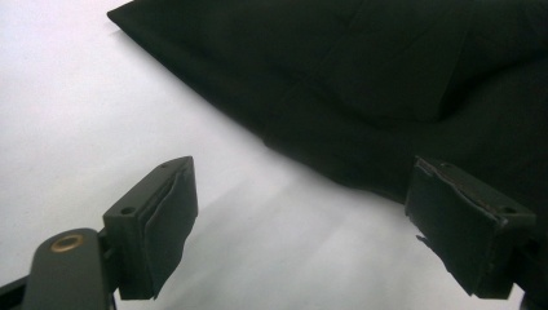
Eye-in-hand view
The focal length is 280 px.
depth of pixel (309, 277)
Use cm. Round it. 12 cm, roughly.
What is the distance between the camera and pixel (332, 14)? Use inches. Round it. Roughly 8 in from the viewpoint.
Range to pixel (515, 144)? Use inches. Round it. It's 6 in away.
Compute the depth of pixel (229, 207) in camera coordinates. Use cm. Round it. Roughly 13 cm.
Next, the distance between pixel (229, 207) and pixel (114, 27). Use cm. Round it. Best guess: 13 cm.
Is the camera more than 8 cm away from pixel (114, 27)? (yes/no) Yes
